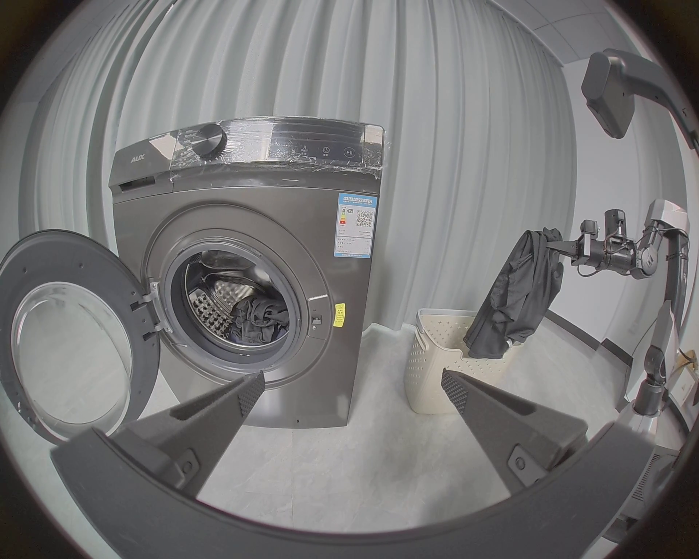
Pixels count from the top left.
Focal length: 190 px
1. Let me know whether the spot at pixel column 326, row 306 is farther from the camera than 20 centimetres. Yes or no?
yes
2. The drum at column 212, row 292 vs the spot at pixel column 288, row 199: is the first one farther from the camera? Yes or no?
yes
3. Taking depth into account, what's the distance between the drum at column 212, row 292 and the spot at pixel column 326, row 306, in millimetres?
approximately 544 millimetres
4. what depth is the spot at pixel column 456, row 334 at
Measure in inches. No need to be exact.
approximately 30 inches
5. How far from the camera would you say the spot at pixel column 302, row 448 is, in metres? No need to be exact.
approximately 0.47 metres
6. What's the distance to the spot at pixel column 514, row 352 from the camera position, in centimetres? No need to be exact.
approximately 51 centimetres
